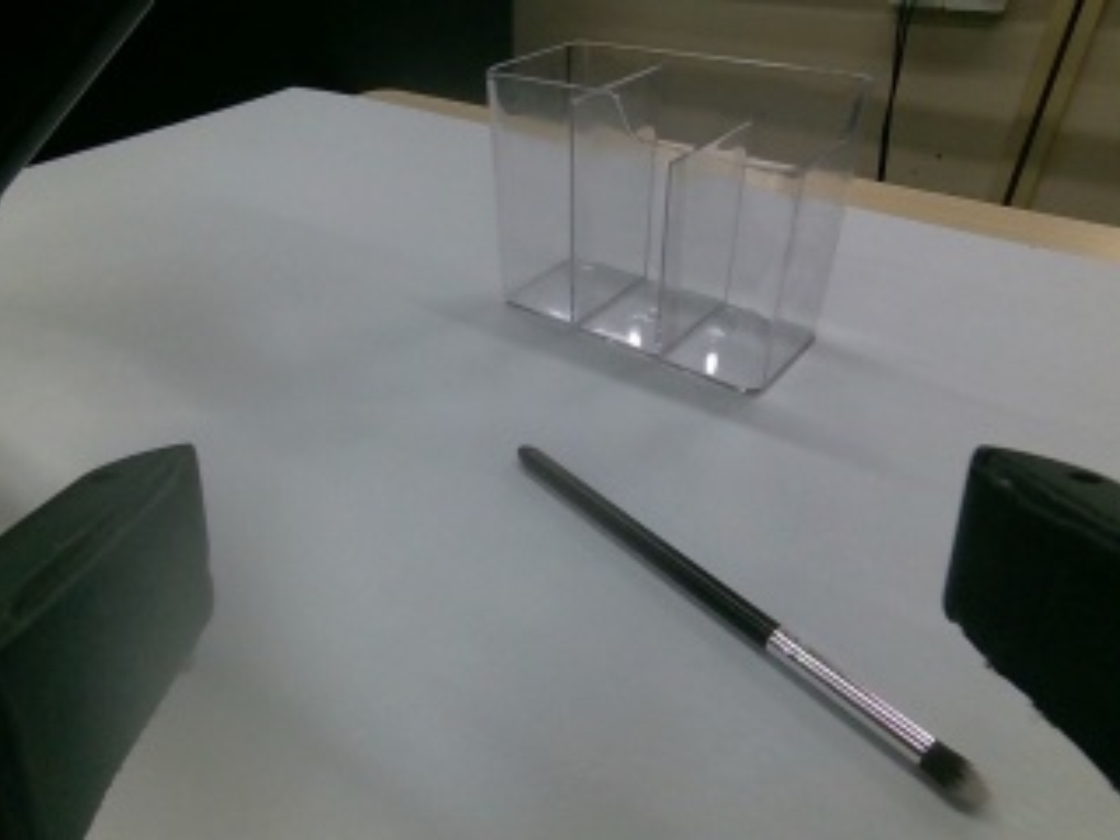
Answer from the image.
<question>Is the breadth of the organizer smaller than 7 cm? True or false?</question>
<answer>false</answer>
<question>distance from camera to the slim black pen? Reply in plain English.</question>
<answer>Estimated at 16.4 cm.</answer>
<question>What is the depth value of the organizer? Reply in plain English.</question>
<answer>It's about 25.2 cm away.</answer>
